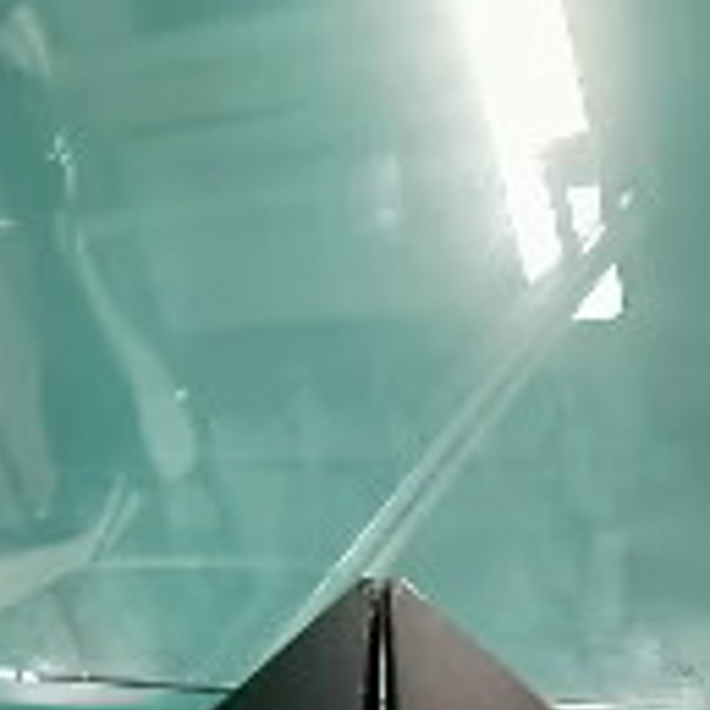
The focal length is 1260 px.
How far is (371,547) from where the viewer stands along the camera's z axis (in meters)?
0.388

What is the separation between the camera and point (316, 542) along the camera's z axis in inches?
15.60

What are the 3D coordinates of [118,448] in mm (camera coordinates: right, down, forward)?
(-78, 31, 410)

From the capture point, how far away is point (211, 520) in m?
0.410

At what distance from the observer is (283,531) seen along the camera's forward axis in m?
0.400

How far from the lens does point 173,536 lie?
42.1 centimetres

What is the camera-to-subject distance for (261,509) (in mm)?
399

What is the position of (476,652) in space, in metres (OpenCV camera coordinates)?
(0.016, 0.039, 0.163)

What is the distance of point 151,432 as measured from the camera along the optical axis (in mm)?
402

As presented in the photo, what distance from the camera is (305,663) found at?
6.33 inches

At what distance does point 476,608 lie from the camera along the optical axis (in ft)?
1.260
